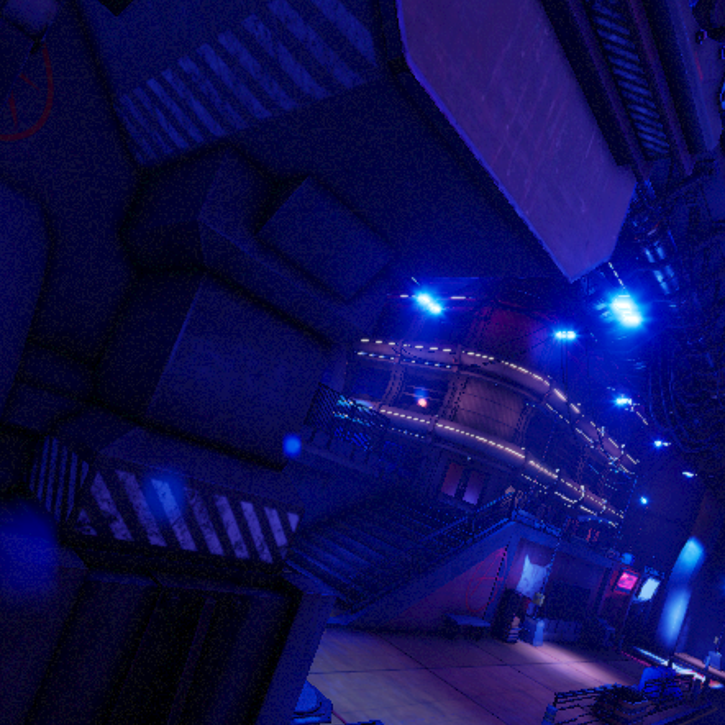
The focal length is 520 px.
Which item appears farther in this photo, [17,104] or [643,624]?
[643,624]

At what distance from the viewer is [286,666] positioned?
21.0 feet

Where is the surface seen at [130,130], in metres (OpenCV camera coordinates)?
(-3.02, -2.97, 7.23)

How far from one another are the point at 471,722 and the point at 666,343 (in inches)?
454

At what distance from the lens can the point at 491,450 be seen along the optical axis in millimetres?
29907

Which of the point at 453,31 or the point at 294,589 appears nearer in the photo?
the point at 453,31

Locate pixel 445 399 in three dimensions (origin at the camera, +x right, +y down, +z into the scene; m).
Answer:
(5.17, 2.45, 32.52)

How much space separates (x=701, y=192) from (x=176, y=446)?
11367 mm

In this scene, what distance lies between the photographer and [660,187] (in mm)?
11482

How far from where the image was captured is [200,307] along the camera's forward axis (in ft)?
20.1

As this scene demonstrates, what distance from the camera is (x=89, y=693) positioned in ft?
16.1

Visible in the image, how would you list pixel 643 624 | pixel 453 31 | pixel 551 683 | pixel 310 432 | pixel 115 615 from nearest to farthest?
pixel 453 31 → pixel 115 615 → pixel 551 683 → pixel 310 432 → pixel 643 624

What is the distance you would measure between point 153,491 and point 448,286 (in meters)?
28.2

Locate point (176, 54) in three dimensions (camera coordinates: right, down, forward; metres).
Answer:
(-1.93, -3.16, 5.86)

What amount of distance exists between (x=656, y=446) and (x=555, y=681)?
33968 mm

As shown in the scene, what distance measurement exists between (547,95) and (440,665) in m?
14.4

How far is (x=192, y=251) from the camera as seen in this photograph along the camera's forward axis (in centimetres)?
615

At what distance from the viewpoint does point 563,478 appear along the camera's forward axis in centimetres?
3497

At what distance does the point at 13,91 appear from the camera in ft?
21.5

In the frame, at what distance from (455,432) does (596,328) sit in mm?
16896

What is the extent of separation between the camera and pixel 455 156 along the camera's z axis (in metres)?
4.70

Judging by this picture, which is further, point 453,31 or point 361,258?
point 361,258

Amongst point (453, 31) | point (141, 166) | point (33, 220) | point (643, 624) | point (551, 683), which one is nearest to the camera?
point (453, 31)
